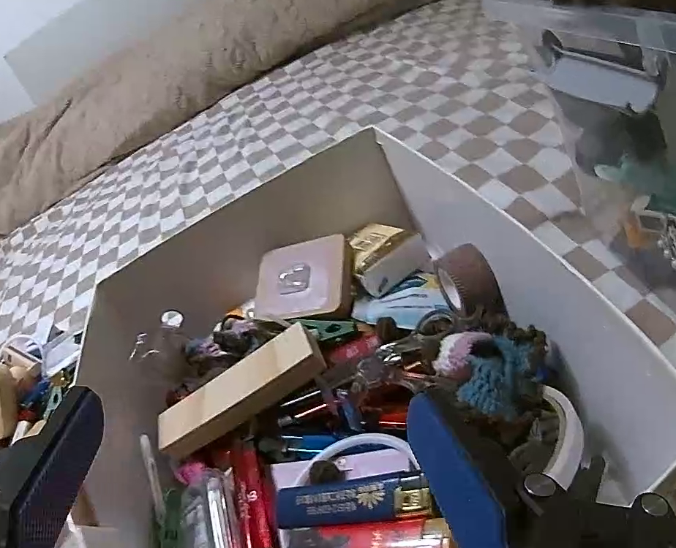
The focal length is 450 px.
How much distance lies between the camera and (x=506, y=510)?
2.75 inches

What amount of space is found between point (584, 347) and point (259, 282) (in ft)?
0.79

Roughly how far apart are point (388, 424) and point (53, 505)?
17.5cm

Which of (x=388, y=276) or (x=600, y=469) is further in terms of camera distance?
(x=388, y=276)

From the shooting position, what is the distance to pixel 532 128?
0.45 metres

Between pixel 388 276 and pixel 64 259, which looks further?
pixel 64 259

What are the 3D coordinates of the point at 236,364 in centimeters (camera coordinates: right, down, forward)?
(-6.9, 6.2, 30.1)

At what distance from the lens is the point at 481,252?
0.27 metres

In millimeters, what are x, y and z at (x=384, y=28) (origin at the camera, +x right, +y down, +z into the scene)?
(119, -524, 873)

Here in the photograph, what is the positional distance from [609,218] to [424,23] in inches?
27.06

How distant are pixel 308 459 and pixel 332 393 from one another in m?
0.04

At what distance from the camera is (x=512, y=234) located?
210mm

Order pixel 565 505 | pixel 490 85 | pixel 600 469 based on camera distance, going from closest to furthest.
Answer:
pixel 565 505 → pixel 600 469 → pixel 490 85

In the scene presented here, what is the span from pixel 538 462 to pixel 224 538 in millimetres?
157

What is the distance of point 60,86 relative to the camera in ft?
3.46

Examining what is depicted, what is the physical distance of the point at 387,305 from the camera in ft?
0.97

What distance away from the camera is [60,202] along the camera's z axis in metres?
0.92

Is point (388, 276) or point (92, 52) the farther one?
point (92, 52)

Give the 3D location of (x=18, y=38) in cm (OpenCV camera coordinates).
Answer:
(-87.8, -69.2, 92.1)

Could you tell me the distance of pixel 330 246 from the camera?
0.33m

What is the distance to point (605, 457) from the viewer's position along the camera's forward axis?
18.7cm

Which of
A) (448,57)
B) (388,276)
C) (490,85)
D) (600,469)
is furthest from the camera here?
(448,57)

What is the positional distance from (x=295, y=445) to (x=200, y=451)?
8.2 centimetres
